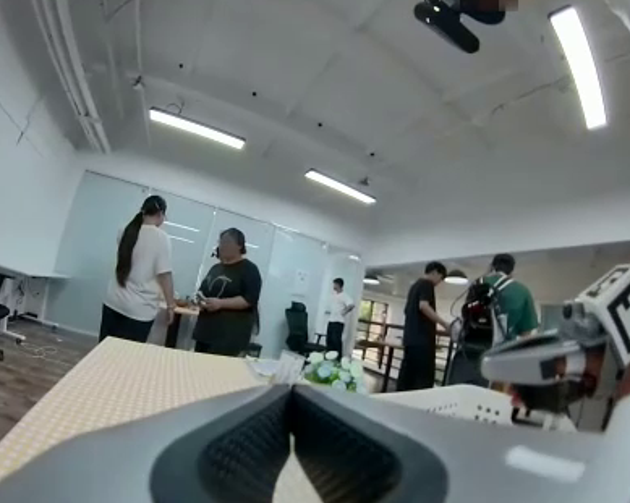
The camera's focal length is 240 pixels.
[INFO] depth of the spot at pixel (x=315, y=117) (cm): 335
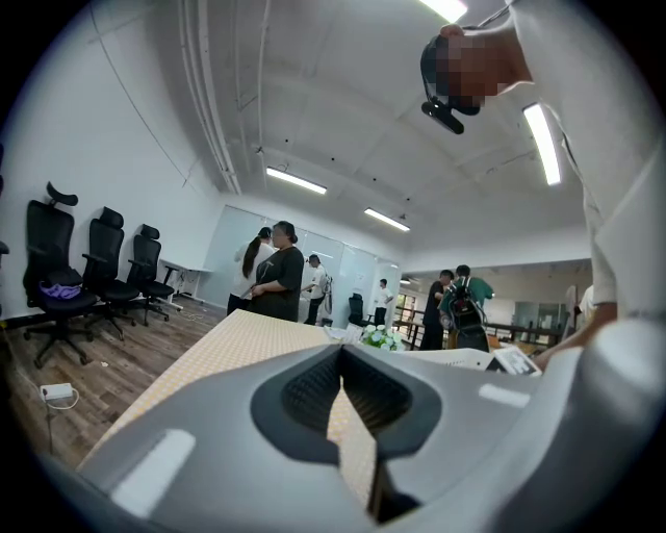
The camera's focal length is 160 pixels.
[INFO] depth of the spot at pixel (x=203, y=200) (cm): 246
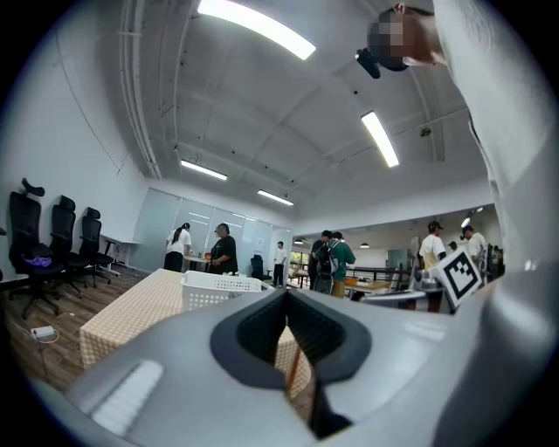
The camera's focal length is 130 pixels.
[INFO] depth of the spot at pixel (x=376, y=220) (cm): 302
